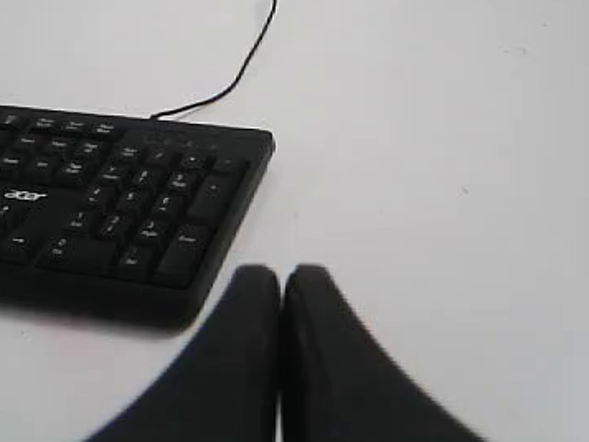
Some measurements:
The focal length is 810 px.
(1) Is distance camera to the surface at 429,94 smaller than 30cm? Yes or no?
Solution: no
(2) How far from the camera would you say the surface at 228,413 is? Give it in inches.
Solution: 3.0in
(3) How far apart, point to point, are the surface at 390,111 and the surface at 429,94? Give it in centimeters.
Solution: 3.4cm
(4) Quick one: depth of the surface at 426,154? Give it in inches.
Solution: 18.5in
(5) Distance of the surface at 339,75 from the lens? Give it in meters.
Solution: 0.549m
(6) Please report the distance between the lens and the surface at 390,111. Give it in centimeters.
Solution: 51.0cm
